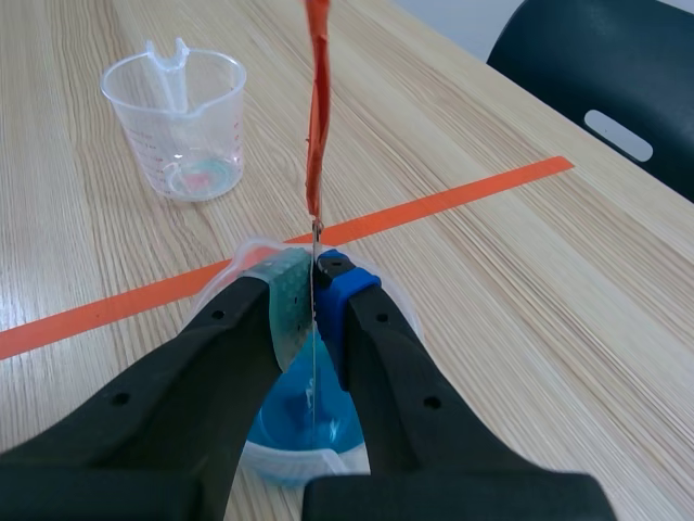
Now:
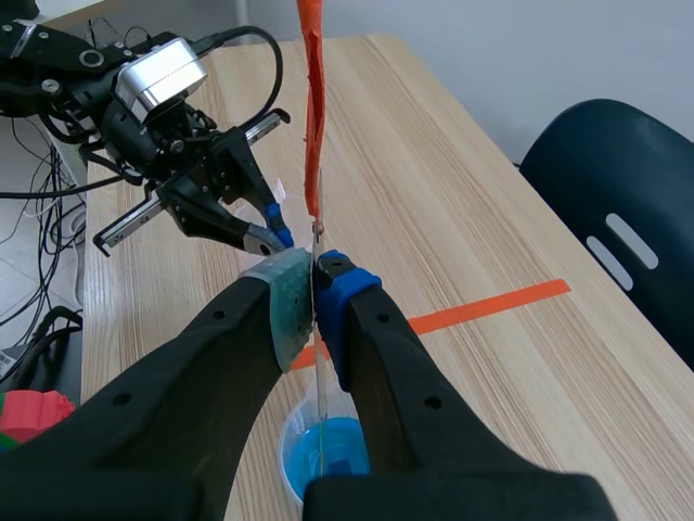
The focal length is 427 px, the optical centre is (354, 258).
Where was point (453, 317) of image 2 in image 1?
[439, 203]
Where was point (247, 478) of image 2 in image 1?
hidden
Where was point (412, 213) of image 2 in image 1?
[367, 104]
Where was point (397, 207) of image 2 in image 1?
[347, 101]
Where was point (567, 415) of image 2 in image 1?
[610, 297]
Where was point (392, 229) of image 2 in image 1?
[344, 121]
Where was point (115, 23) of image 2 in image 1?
out of view
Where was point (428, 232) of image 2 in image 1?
[390, 121]
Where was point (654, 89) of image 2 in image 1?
out of view
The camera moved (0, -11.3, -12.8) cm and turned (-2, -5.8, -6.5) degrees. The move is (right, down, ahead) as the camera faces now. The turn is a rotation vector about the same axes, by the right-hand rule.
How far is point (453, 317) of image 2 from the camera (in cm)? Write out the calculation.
Match in image 1: (439, 203)
Lens distortion: small
With the camera's turn undone = (439, 203) rotated by (2, 5.8, 6.5) degrees = (492, 199)
Disparity in y = 199 - 317 = -118 px
Pixels from centre = 199 - 258 = -59 px
Depth = (focal length * move down - pixels from centre * move ahead) / disparity = (427 * (-11.3) - (-59) * (-12.8)) / (-118) = (-4825.1 - 755.2) / (-118) = -5580.3 / (-118) = 47.3 cm
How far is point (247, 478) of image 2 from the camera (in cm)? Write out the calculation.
Match in image 1: hidden, so can't triangulate
Estimated depth ~ 35.8 cm
